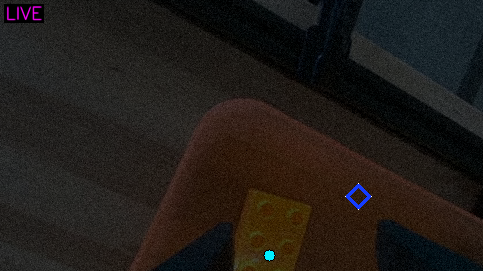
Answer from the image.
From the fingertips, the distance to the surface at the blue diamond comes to 119 mm.
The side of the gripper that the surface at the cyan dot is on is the left.
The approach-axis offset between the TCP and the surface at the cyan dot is 66 mm.
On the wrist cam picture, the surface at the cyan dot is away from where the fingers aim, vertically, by 51 mm down.
